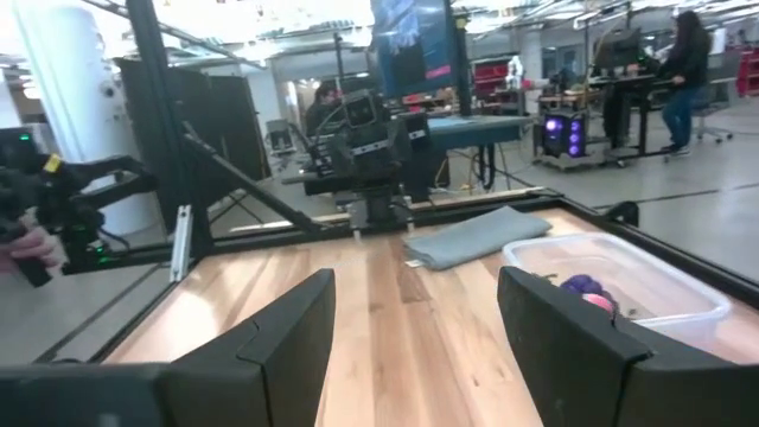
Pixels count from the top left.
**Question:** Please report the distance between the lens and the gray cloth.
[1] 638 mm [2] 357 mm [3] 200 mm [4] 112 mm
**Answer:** [1]

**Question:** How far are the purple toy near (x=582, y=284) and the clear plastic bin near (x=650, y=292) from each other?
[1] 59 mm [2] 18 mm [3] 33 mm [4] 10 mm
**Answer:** [1]

